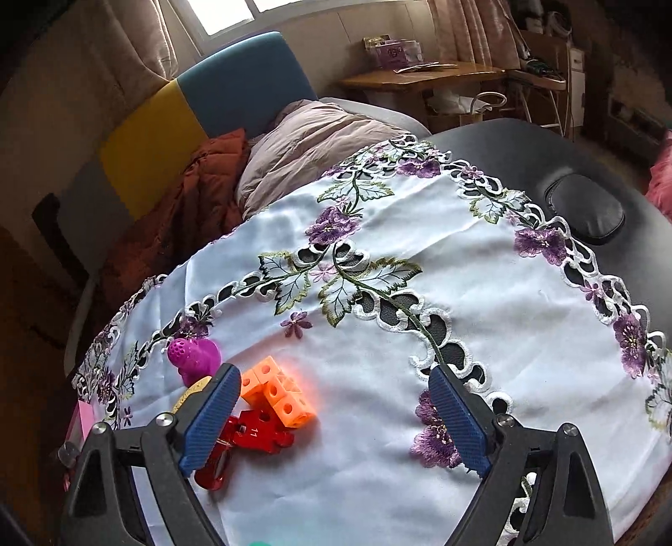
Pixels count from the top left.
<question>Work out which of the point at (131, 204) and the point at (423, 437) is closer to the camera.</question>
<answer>That's the point at (423, 437).</answer>
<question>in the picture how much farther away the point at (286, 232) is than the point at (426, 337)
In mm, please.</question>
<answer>The point at (286, 232) sits 124 mm further back.</answer>
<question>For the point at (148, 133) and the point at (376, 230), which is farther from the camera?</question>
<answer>That would be the point at (148, 133).</answer>
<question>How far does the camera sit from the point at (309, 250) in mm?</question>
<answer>Depth: 277 mm.</answer>
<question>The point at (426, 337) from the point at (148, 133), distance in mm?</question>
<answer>Around 944 mm, point to point.</answer>
